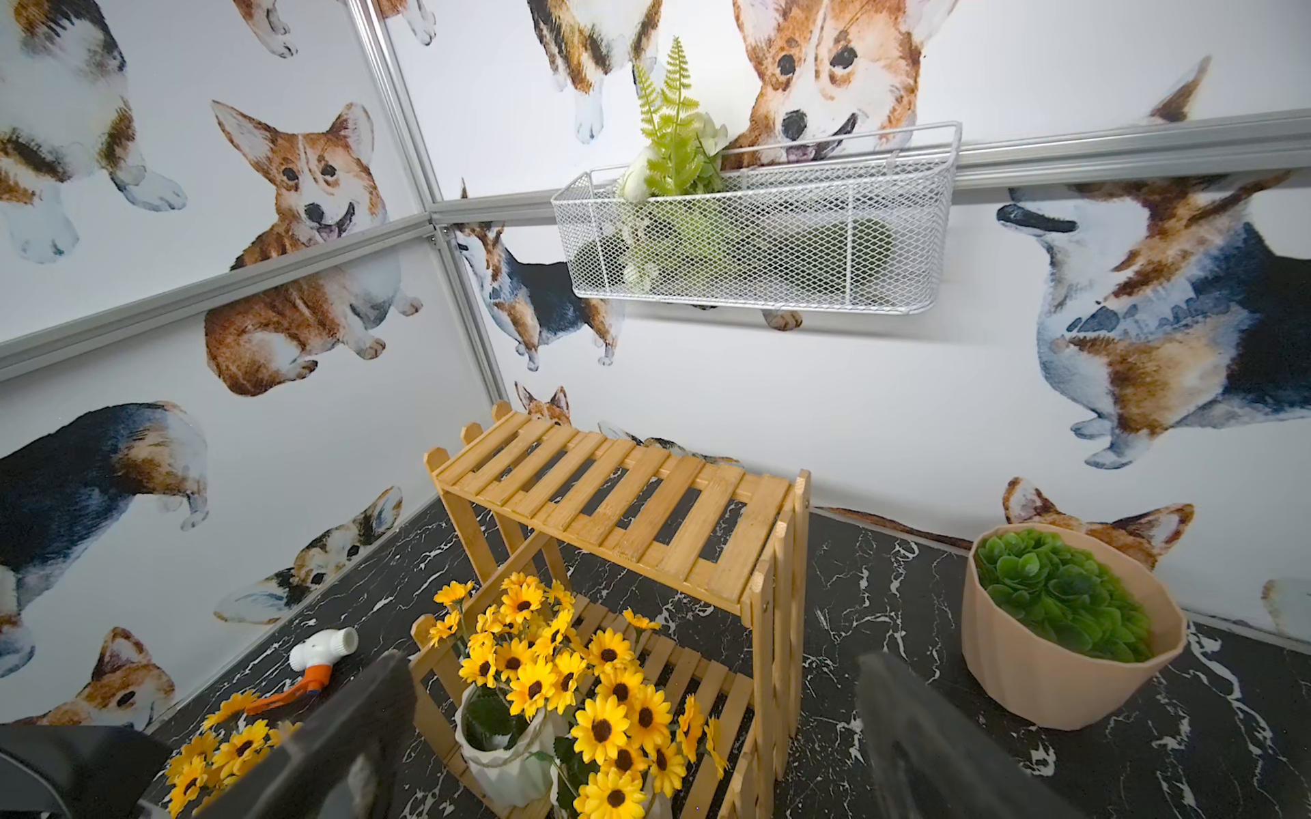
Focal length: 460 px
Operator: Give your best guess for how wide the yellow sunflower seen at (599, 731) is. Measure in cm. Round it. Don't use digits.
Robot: Four centimetres.
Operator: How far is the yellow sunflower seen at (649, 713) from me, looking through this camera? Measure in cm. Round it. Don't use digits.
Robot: Thirty-three centimetres.
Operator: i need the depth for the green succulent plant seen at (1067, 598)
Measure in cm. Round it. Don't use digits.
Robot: Thirty-eight centimetres.
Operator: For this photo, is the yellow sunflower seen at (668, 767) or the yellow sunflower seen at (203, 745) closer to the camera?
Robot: The yellow sunflower seen at (668, 767).
